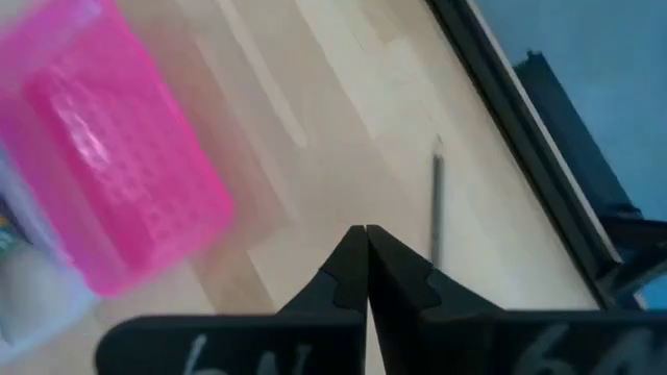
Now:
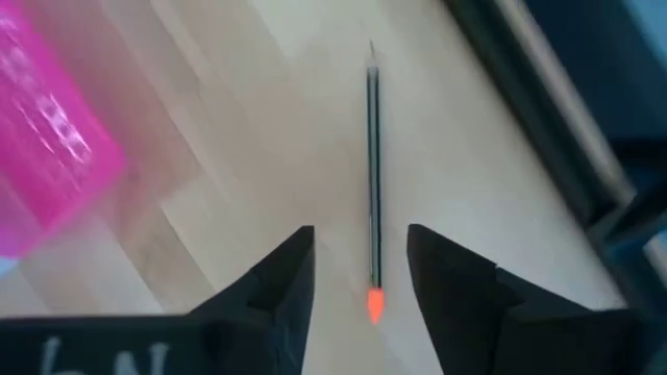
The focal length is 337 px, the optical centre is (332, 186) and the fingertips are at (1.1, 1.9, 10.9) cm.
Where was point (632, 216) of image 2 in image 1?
[625, 273]
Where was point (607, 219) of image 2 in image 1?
[608, 275]
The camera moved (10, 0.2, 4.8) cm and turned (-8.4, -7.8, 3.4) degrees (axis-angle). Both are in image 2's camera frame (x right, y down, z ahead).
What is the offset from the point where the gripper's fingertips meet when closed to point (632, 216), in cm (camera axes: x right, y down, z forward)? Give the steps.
Match in image 1: (625, 273)
Lens distortion: small
Without the rotation = (625, 273) rotated by (8.4, 7.8, -3.4) degrees = (712, 210)
Shift in x = 712 - 632 = 80 px
Pixels from centre = 712 - 332 = 380 px
Depth = (focal length × move right - pixels from centre × move ahead) / shift = (337 × 10 - 380 × 4.8) / 80 = (3370 - 1824) / 80 = 1546 / 80 = 19.3 cm
Right of the camera ≈ 17.4 cm
Down from the camera ≈ 1.8 cm
Offset = (right, down, depth) - fingertips = (17.4, 1.8, 19.3) - (1.1, 1.9, 10.9) = (16.3, -0.1, 8.4) cm
Between the fingers? no
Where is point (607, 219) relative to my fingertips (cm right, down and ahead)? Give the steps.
Match in image 1: (608, 275)
Lens distortion: small
Without the rotation = (608, 275) rotated by (8.4, 7.8, -3.4) degrees = (690, 213)
Shift in x = 690 - 607 = 83 px
Pixels from centre = 690 - 332 = 358 px
Depth = (focal length × move right - pixels from centre × move ahead) / shift = (337 × 10 - 358 × 4.8) / 83 = (3370 - 1718.4) / 83 = 1651.6 / 83 = 19.9 cm
Right of the camera ≈ 16.5 cm
Down from the camera ≈ 2.0 cm
Offset = (right, down, depth) - fingertips = (16.5, 2.0, 19.9) - (1.1, 1.9, 10.9) = (15.4, 0.1, 9.0) cm
Between the fingers? no
